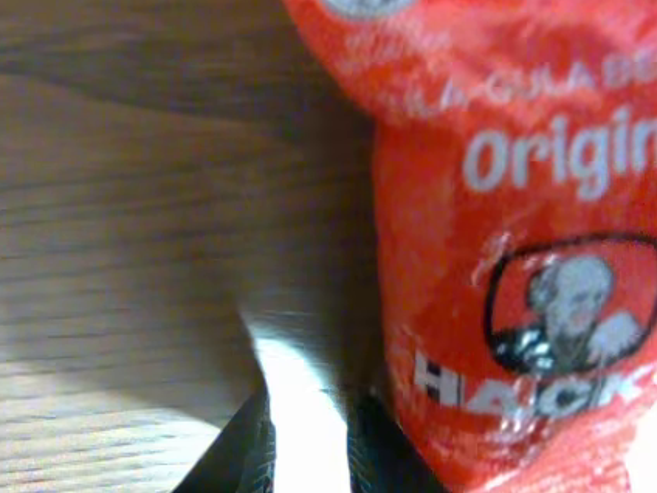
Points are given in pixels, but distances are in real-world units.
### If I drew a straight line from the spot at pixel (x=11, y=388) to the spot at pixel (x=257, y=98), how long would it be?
about 0.065 m

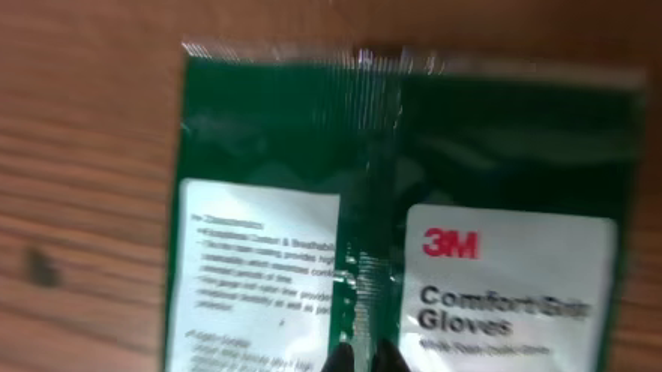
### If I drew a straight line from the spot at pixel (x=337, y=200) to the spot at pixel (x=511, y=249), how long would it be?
about 0.052 m

